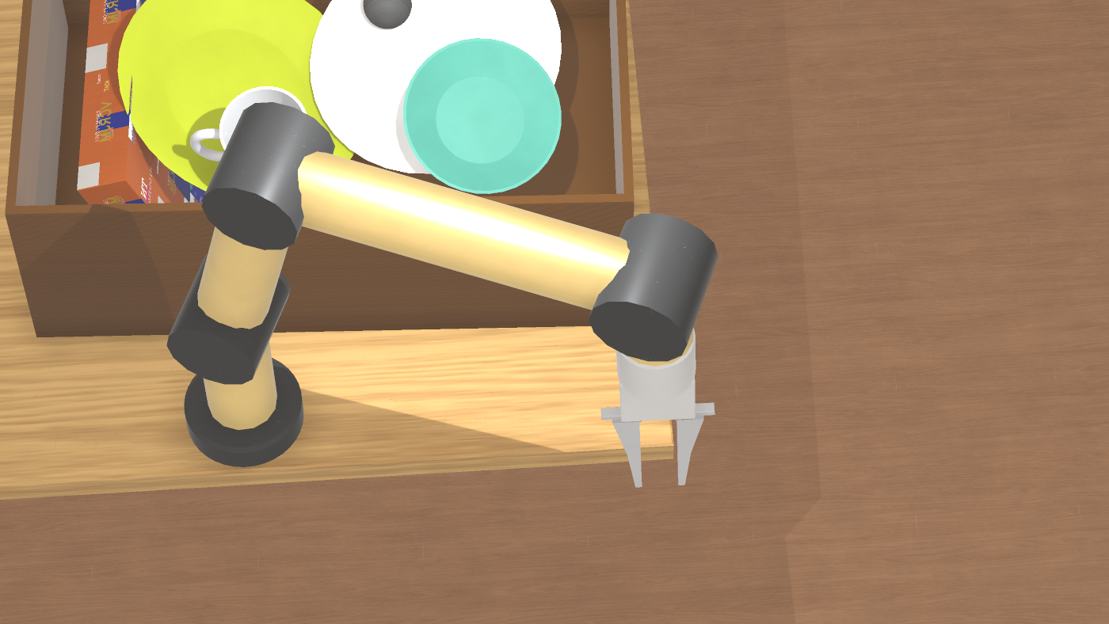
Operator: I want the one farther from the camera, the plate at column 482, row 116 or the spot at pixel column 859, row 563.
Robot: the spot at pixel column 859, row 563
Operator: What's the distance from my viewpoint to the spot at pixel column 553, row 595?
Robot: 4.17 m
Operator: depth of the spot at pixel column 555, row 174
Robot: 3.39 m
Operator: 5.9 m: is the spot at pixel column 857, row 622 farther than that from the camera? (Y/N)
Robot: N
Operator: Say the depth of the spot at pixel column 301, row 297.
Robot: 3.23 m
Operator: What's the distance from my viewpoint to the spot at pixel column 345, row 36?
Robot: 3.31 m
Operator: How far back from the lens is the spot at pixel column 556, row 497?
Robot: 4.25 m
